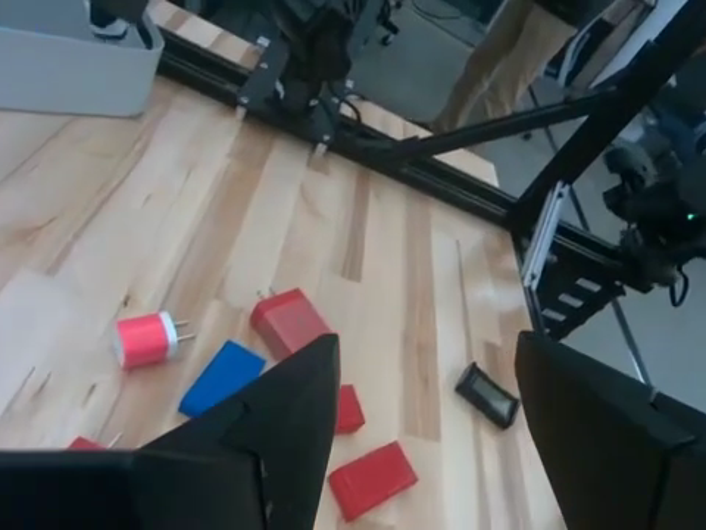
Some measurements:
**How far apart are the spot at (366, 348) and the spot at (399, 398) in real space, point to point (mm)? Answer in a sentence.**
A straight line from the spot at (366, 348) to the spot at (399, 398) would be 55mm long.

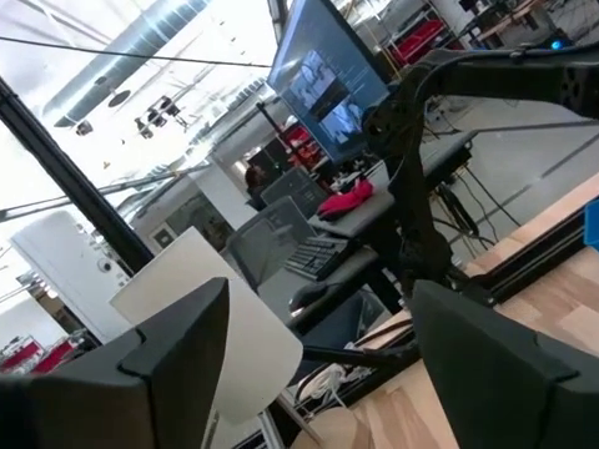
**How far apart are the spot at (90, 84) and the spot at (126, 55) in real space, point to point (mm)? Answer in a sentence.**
A straight line from the spot at (90, 84) to the spot at (126, 55) would be 416mm long.

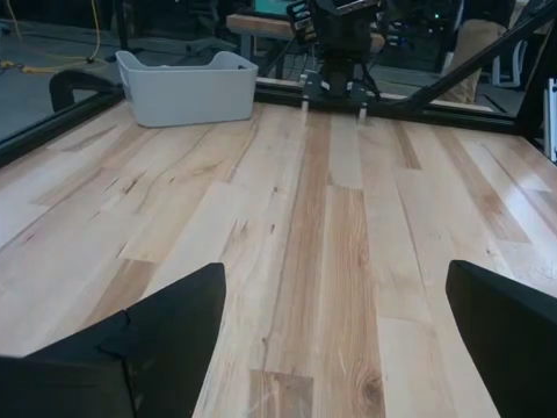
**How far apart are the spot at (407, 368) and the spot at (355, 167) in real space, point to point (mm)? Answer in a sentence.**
A straight line from the spot at (407, 368) to the spot at (355, 167) would be 308mm long.

